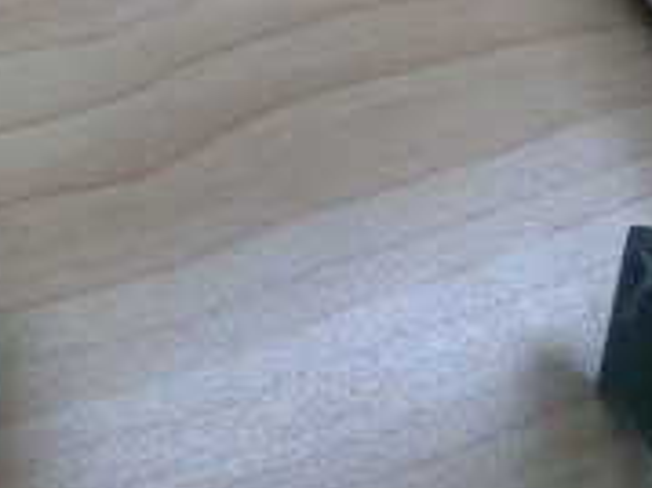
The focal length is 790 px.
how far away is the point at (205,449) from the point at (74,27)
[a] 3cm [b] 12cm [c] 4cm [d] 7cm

d

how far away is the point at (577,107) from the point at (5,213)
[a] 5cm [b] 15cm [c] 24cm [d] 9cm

d

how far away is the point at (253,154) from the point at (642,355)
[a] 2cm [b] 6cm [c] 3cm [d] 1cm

b

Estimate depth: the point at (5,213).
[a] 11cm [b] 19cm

a

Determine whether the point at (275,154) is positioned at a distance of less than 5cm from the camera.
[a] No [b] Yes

a

